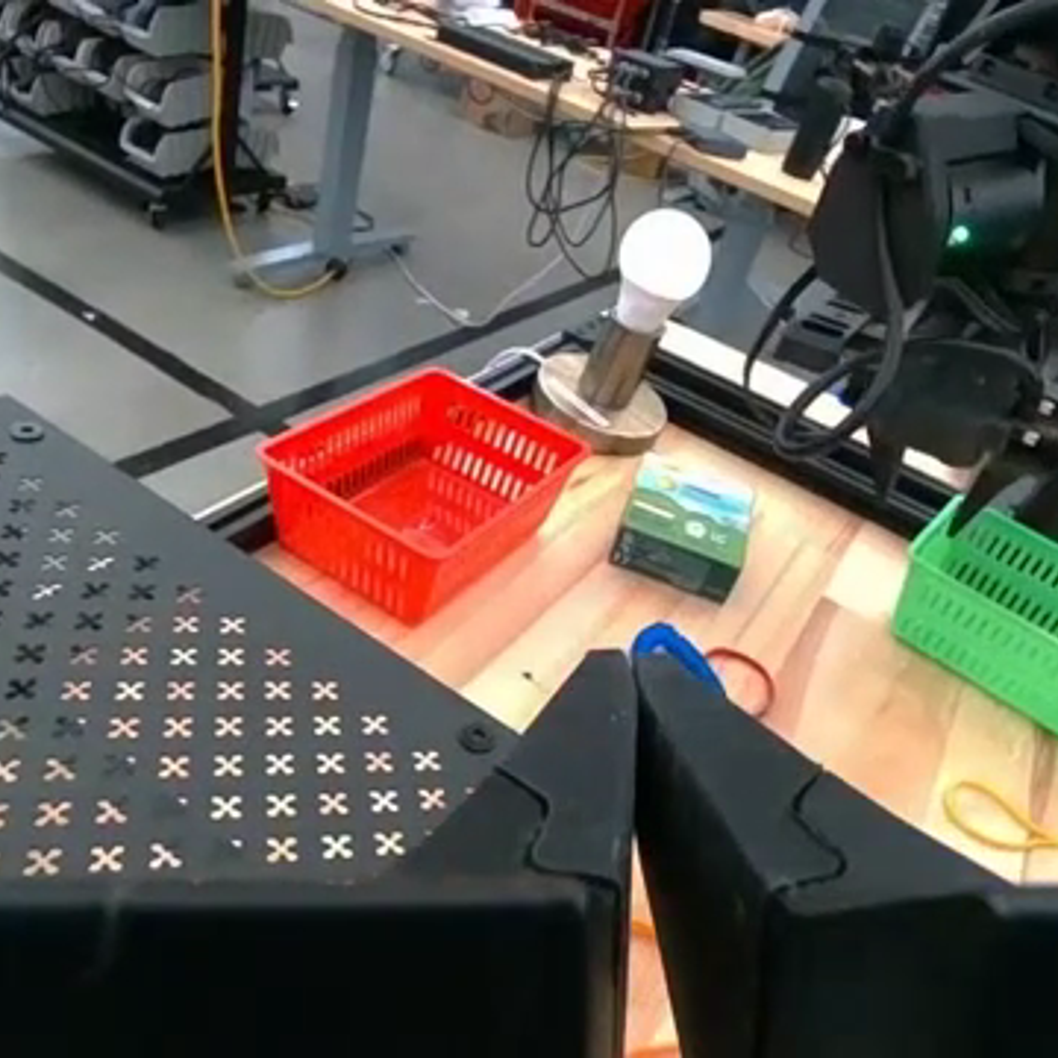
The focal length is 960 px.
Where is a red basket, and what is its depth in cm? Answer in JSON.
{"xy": [415, 483], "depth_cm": 56.1}
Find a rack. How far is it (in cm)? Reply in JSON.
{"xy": [98, 63], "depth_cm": 267.8}
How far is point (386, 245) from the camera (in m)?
3.059
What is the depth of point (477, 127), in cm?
435.0
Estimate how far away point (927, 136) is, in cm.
34.2
